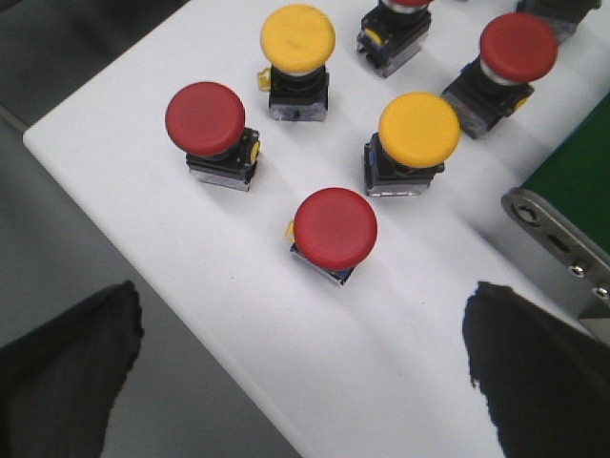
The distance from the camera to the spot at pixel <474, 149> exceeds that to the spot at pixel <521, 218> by 6.3 centimetres.
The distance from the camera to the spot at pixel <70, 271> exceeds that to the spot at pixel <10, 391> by 92.3 centimetres.
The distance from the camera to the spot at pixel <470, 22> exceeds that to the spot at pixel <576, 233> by 10.5 centimetres.
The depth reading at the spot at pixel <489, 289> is 9.8 centimetres.
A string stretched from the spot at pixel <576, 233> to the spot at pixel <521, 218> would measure 2.6 centimetres.
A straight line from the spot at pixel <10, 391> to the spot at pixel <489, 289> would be 8.5 centimetres long.
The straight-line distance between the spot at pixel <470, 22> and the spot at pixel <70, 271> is 93.5 centimetres.
